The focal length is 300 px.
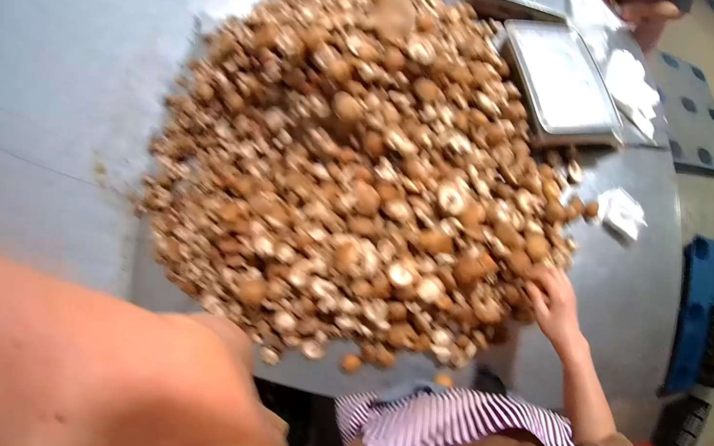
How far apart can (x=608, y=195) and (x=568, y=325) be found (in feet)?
1.36

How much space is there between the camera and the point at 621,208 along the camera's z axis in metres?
0.51

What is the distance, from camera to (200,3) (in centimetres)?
85.8

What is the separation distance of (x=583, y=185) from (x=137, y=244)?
4.529 ft

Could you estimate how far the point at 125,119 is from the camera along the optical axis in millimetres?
765

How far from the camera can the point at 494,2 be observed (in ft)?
2.06

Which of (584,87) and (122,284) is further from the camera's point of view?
(122,284)

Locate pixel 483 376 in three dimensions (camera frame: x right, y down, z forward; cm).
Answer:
(27.4, 34.0, 55.7)

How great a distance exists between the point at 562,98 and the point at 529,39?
0.582 ft

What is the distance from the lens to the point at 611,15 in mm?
560

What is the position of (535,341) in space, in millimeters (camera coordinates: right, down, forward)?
(397, 270, 550)

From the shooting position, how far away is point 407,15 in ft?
1.96

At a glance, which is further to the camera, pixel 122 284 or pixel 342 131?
pixel 122 284

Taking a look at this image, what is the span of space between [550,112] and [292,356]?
0.83 m

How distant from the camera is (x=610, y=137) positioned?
21.31 inches

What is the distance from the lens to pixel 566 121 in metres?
0.53

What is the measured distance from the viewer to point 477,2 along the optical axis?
0.64 m

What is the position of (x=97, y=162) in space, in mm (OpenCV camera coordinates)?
(-841, -189, 684)

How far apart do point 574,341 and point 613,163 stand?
0.54 m

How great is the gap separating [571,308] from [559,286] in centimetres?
4.3
